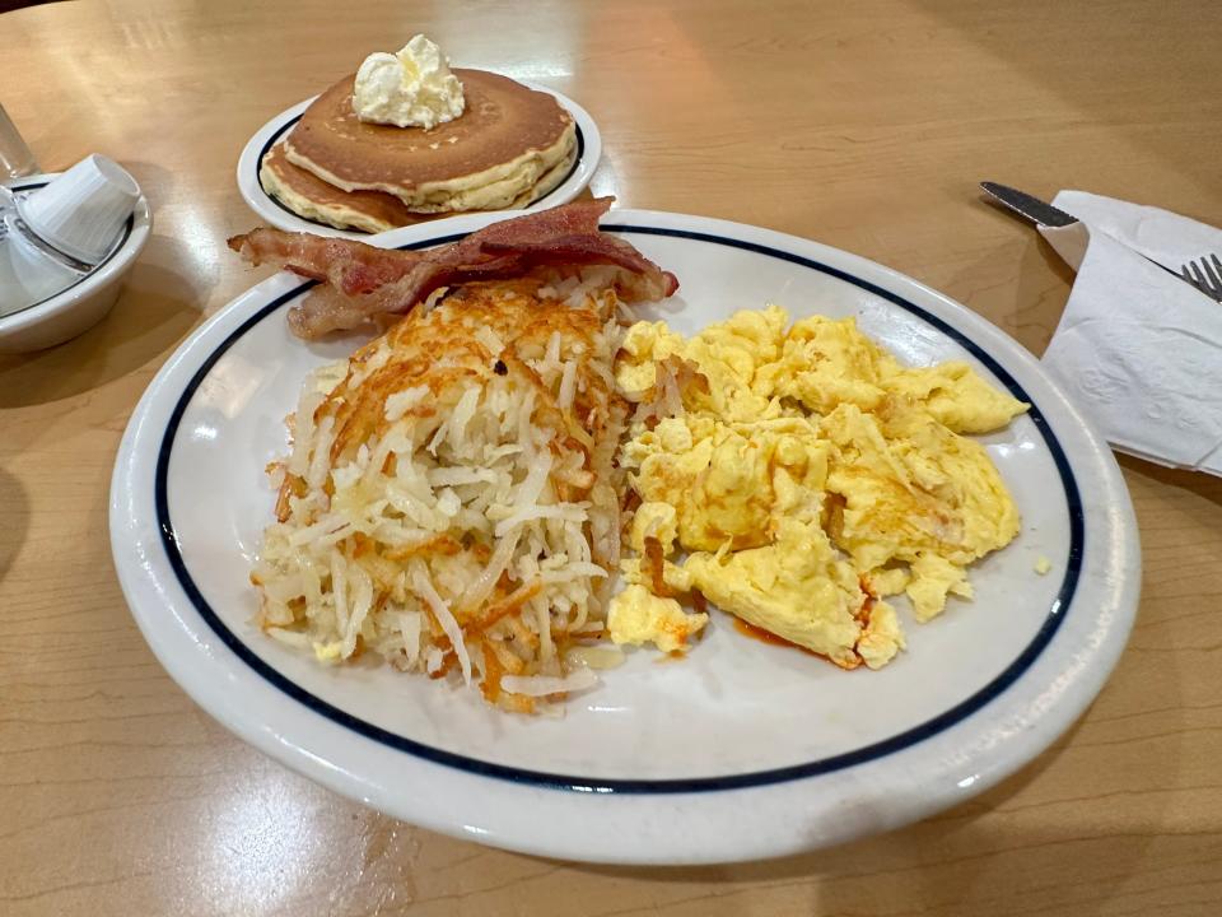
what is distance between the scrambled egg at (803, 485) and the shredded potato at (457, 492)
I need it in centimeters. Answer in a sentence. Going straight from the scrambled egg at (803, 485) to the shredded potato at (457, 492) covers 10.4 centimeters.
From where this photo was taken, how far away is the scrambled egg at (803, 485)? I need it in centimeters. Answer in a sentence. The distance from the camera to the scrambled egg at (803, 485) is 28.5 centimeters.
Okay, the white dinner plate at (646, 715) versus the silver knife at (1027, 205): which one's closer to the camera? Answer in a sentence. Of the white dinner plate at (646, 715) and the silver knife at (1027, 205), the one in front from the camera's view is the white dinner plate.
What's the range from the camera to the breakfast plate with eggs and hash browns at (623, 536)? I need it in centimeters. Answer in a sentence. The depth of the breakfast plate with eggs and hash browns at (623, 536) is 29.2 centimeters.
depth of the golden brown pancake at (363, 201)
I need it in centimeters. Answer in a sentence. In camera coordinates, the golden brown pancake at (363, 201) has a depth of 40.0 centimeters.
Is the spot at (808, 203) or the spot at (298, 251) the nearer one? Answer in a sentence. Between the spot at (808, 203) and the spot at (298, 251), the one that comes first in depth is the spot at (298, 251).
Give me the depth of the shredded potato at (457, 492). I need it in centimeters. Answer in a sentence. The distance between the camera and the shredded potato at (457, 492) comes out to 27.6 centimeters.
How far is the white dinner plate at (646, 715) from the breakfast plate with eggs and hash browns at (623, 536)? I need it in centimeters. Answer in a sentence. The vector from the white dinner plate at (646, 715) to the breakfast plate with eggs and hash browns at (623, 536) has a length of 6.3 centimeters.
